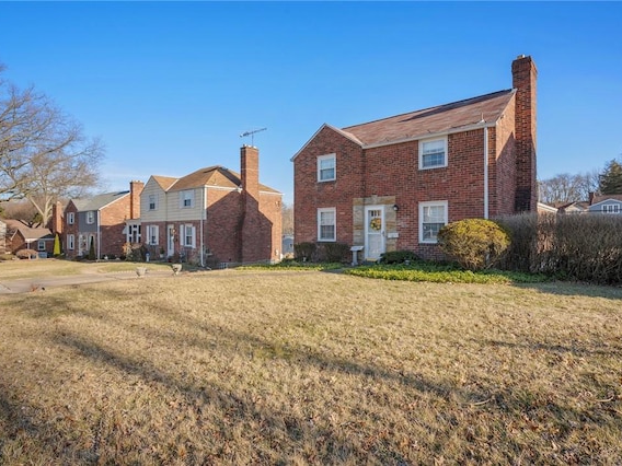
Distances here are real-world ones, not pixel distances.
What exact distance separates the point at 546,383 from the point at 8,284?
58.4 ft

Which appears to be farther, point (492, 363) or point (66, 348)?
point (66, 348)

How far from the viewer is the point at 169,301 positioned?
29.1 feet

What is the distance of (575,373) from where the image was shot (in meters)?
4.02

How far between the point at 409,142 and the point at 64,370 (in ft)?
45.8

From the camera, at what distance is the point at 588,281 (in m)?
10.0

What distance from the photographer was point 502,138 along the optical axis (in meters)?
13.9

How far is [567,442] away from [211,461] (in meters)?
2.78

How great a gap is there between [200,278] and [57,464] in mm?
10555

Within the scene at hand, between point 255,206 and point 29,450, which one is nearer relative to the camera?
point 29,450

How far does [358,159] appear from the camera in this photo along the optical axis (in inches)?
669

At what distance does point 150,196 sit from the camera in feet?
101

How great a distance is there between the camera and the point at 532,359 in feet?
14.7

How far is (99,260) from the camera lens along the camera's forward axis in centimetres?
3231

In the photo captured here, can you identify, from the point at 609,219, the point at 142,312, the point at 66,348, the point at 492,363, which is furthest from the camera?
the point at 609,219

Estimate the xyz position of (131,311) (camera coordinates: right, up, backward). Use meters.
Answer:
(-3.84, -1.68, -8.08)

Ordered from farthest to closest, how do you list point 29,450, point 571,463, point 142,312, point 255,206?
point 255,206 > point 142,312 > point 29,450 > point 571,463

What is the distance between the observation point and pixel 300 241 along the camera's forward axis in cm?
1901

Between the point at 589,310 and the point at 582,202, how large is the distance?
54.7m

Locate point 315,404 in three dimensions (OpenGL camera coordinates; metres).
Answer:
(0.05, -1.69, -3.69)

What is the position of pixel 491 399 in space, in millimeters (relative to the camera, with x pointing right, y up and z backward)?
(1731, -1604, -3566)

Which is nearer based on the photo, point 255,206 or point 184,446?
point 184,446

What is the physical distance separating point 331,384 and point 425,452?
1.37 metres
